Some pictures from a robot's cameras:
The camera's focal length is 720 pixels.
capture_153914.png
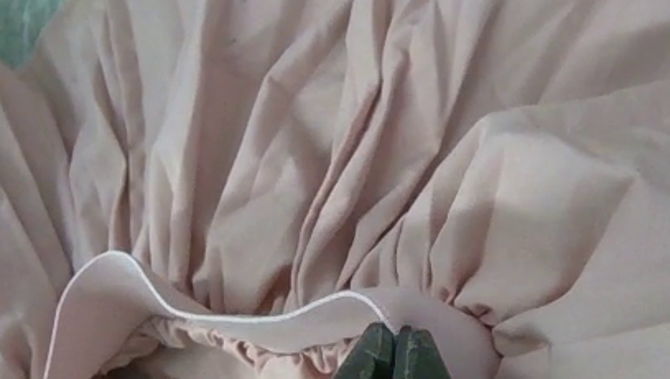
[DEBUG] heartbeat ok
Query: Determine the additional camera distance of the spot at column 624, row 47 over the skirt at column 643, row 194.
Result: 35 millimeters
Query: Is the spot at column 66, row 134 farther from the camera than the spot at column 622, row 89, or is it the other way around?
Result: the spot at column 66, row 134
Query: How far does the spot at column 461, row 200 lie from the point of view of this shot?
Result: 208 millimeters
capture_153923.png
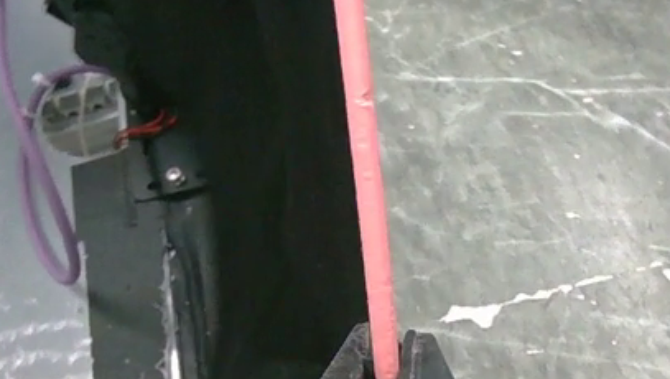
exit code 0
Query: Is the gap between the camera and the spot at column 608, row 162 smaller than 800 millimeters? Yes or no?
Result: yes
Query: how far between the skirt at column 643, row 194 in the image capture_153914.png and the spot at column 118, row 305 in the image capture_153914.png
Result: 169 millimeters
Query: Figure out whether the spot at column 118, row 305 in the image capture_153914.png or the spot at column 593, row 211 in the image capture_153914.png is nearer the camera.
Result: the spot at column 593, row 211 in the image capture_153914.png
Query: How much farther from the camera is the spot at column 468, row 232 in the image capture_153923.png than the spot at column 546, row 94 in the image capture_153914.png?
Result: 256 millimeters
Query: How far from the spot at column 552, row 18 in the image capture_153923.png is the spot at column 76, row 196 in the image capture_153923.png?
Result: 381 millimeters
